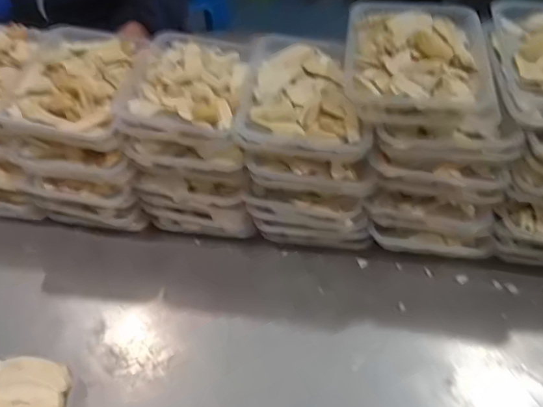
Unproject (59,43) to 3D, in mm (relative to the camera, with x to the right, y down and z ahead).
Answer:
(-264, -198, 594)

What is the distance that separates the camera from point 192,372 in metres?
0.499

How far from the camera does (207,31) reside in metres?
2.056

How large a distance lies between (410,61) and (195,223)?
0.299m

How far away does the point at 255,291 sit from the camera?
0.540 m

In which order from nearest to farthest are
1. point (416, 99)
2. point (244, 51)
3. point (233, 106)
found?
1. point (416, 99)
2. point (233, 106)
3. point (244, 51)

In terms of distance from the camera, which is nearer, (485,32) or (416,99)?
(416,99)

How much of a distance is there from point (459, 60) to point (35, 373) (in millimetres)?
509

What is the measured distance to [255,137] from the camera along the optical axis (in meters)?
0.503

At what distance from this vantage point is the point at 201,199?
0.565m

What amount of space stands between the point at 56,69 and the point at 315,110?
0.974ft

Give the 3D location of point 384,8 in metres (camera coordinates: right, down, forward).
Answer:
(0.124, -0.217, 0.561)

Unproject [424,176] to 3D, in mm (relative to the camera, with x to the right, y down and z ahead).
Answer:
(152, -27, 511)

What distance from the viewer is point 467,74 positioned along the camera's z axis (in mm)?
498

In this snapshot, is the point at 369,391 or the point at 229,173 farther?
the point at 229,173

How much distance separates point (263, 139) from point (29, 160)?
271mm

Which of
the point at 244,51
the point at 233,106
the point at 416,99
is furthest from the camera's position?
the point at 244,51

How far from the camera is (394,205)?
1.861 feet

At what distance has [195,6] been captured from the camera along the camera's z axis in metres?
2.012

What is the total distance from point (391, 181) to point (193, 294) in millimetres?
249

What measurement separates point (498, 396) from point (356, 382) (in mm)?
135

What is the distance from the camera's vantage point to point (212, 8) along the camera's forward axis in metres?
1.997

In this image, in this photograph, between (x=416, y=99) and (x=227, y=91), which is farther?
(x=227, y=91)
